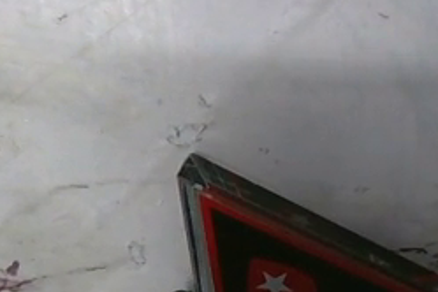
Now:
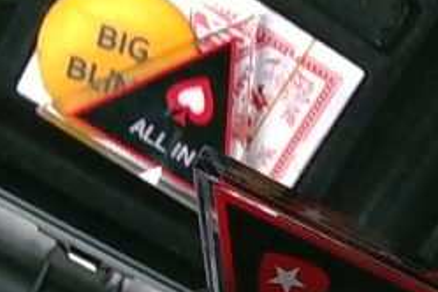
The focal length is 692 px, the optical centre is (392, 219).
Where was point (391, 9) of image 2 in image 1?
out of view
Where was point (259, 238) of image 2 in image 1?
moved
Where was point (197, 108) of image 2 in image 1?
out of view
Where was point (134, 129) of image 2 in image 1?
out of view
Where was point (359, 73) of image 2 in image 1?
out of view
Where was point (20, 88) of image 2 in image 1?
out of view
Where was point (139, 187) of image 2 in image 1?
out of view
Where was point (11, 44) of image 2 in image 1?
out of view
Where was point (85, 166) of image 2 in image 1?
out of view
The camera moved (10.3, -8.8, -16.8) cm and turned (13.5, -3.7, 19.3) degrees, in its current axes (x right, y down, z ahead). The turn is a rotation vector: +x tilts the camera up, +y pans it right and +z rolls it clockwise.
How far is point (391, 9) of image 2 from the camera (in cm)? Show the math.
Match in image 1: out of view, so can't triangulate
Depth by eye ~ 23.2 cm
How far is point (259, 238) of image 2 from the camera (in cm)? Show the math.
Match in image 1: it moved, so can't triangulate
Depth by eye ~ 13.2 cm
